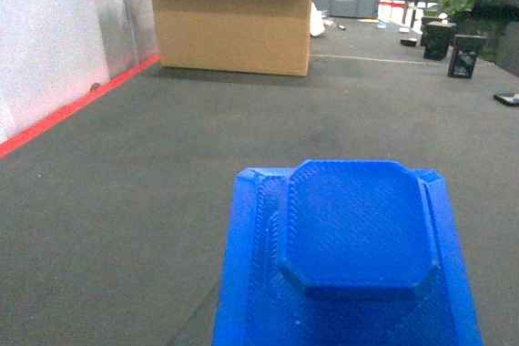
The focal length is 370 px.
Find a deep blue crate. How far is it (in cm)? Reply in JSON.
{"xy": [352, 321], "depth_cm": 6.2}
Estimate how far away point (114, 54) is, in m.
1.043
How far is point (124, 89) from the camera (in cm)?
95.1
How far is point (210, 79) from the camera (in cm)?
107.1
